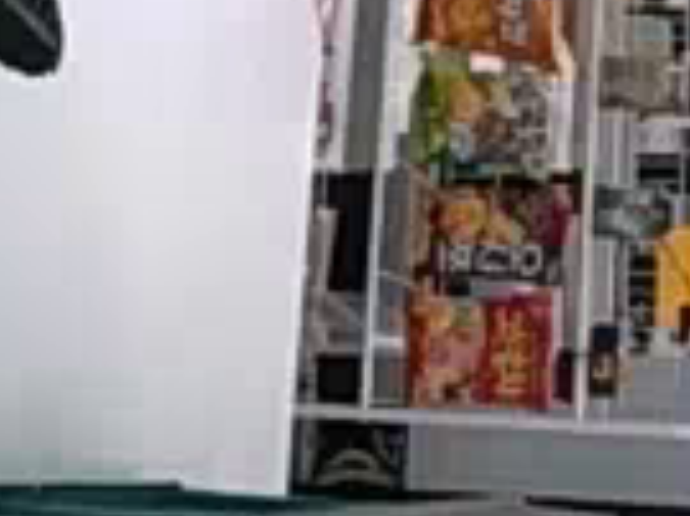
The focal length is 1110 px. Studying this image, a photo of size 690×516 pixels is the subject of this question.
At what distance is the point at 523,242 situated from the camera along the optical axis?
5.120 ft

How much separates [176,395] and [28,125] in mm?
182

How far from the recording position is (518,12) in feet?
5.27

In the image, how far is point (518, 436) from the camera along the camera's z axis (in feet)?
7.52

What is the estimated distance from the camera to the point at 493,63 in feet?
5.27

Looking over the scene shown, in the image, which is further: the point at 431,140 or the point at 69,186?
the point at 431,140

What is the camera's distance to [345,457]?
2.41m

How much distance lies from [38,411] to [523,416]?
90.0 centimetres

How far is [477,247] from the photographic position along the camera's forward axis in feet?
5.12

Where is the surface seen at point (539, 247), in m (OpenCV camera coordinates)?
(0.280, -0.014, 1.560)

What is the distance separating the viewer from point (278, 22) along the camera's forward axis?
74.1 cm

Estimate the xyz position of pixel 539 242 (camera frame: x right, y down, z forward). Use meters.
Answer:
(0.280, -0.021, 1.560)

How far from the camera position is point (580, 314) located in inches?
52.81

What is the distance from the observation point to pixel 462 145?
157.0 cm

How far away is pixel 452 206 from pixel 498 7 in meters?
0.30

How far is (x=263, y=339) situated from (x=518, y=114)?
0.95 m

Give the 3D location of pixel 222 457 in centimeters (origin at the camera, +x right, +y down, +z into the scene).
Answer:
(-7.0, 11.8, 66.0)

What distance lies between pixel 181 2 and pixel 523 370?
103.1 cm

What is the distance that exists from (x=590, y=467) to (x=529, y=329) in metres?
0.78
